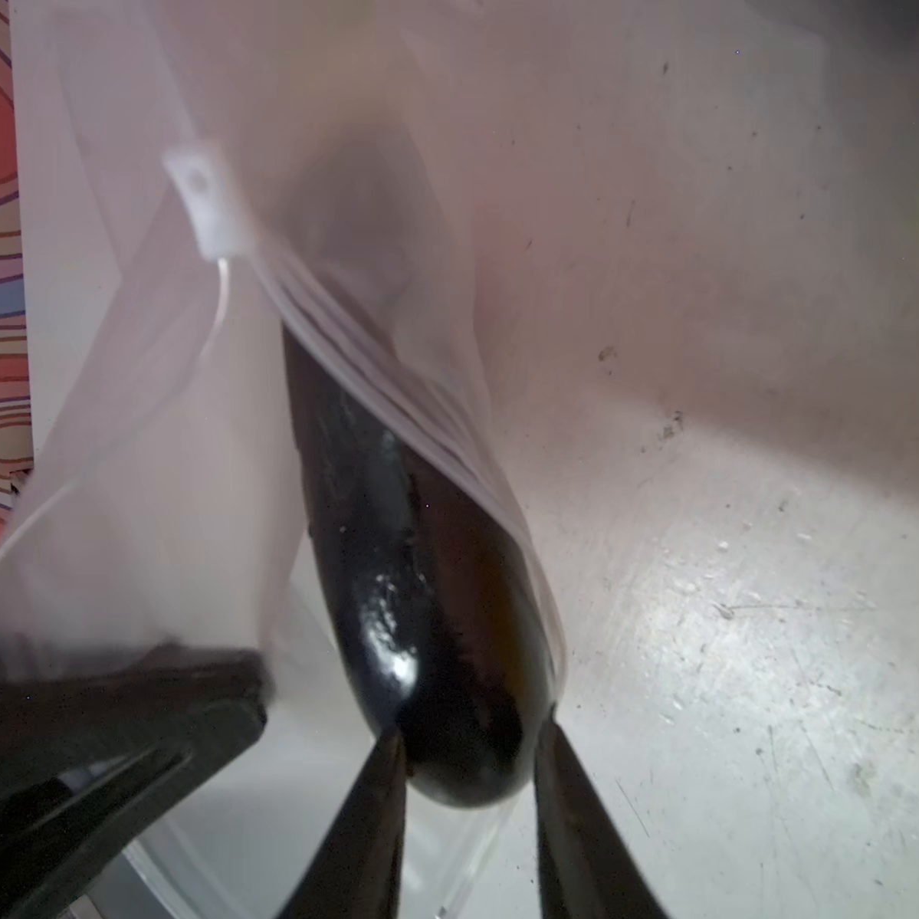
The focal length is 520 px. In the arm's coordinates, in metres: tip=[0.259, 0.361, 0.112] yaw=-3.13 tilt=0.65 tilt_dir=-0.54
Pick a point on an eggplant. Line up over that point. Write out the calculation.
Eggplant: pixel (455, 704)
Where the gripper would land: (477, 752)
Error right in the picture ≈ -0.002 m
Error up in the picture ≈ 0.011 m
Picture right, in the arm's axes = (cos(yaw), sin(yaw)) = (cos(-3.13), sin(-3.13)) = (-1.000, -0.012)
Picture up, in the arm's axes = (-sin(yaw), cos(yaw)) = (0.012, -1.000)
Move = error right · picture right + error up · picture up = -0.002 · (-1.000, -0.012) + 0.011 · (0.012, -1.000) = (0.002, -0.011) m
New position = tip + move = (0.259, 0.361) + (0.002, -0.011) = (0.261, 0.350) m
Length of the move = √(0.002² + (-0.011)²) = 0.011 m
Lined up before moving (within 0.02 m)? 0.011 < 0.02, so yes
